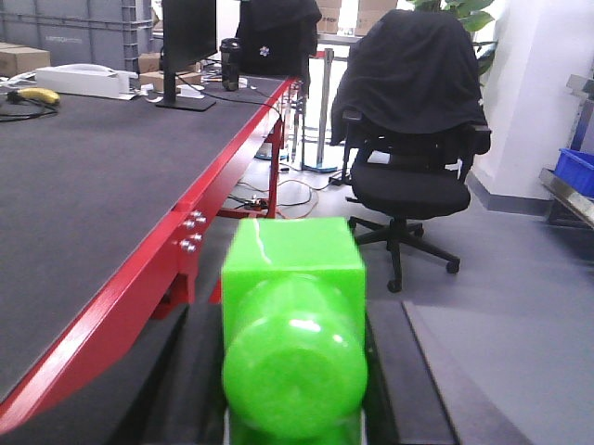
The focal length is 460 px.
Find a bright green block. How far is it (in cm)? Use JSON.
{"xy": [295, 366], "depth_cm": 8.1}
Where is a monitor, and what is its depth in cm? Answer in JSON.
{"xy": [178, 53], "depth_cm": 137.3}
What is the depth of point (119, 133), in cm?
124.0
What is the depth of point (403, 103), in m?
2.05
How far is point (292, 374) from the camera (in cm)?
8.1
